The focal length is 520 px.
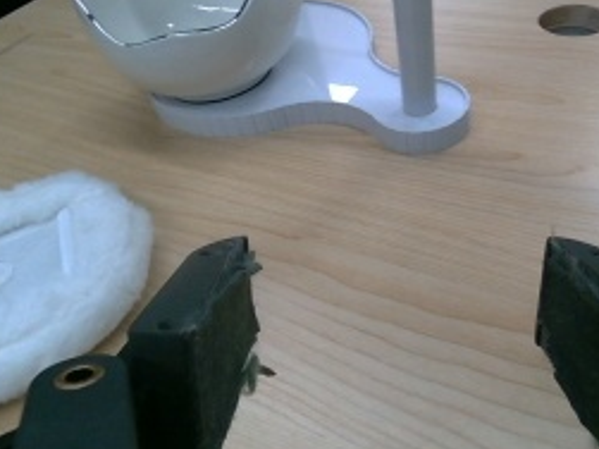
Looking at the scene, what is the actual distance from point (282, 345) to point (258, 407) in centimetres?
2.9

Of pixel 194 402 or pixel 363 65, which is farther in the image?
pixel 363 65

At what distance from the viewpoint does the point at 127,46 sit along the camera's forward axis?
29.7 centimetres

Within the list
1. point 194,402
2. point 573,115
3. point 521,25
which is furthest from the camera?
point 521,25

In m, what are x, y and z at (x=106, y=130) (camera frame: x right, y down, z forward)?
(-0.133, -0.065, 0.380)

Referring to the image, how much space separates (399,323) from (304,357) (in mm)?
43

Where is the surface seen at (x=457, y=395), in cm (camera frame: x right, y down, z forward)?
(6.0, 6.5, 19.0)

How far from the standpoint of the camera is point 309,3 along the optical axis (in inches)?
17.01

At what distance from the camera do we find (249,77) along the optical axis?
1.096 feet

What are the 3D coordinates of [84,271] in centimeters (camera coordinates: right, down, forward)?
(-9.4, 2.1, 24.0)

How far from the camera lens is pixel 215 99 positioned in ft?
1.145

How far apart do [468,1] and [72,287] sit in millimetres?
362

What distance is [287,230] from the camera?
272 mm

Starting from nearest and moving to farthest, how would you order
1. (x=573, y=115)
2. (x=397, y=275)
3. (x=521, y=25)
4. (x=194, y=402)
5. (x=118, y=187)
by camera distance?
(x=194, y=402) → (x=397, y=275) → (x=573, y=115) → (x=118, y=187) → (x=521, y=25)

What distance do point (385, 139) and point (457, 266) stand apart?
0.324 feet

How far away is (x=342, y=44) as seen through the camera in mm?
375

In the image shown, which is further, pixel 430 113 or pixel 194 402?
pixel 430 113

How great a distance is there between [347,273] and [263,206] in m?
0.070

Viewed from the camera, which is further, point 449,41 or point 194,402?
point 449,41

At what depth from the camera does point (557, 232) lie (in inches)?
9.14

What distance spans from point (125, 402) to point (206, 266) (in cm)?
2.9

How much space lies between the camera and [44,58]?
1.605 ft

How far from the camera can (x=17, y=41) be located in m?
0.531
